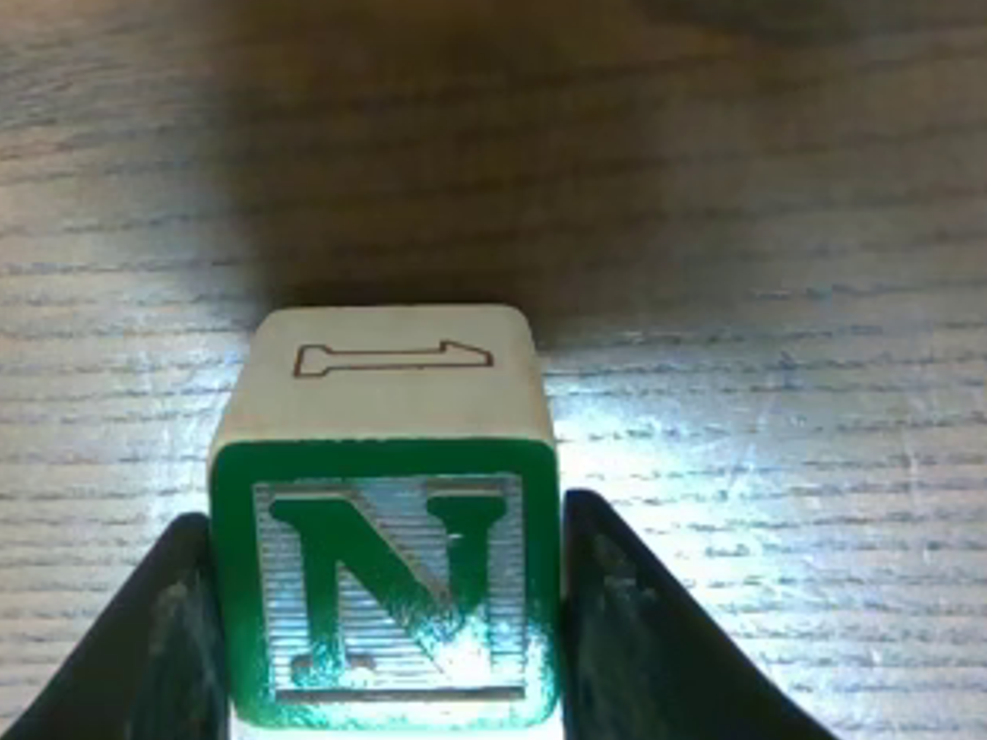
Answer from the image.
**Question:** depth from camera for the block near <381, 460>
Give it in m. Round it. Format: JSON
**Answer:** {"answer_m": 0.09}

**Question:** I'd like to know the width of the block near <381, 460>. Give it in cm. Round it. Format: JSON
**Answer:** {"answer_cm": 3}

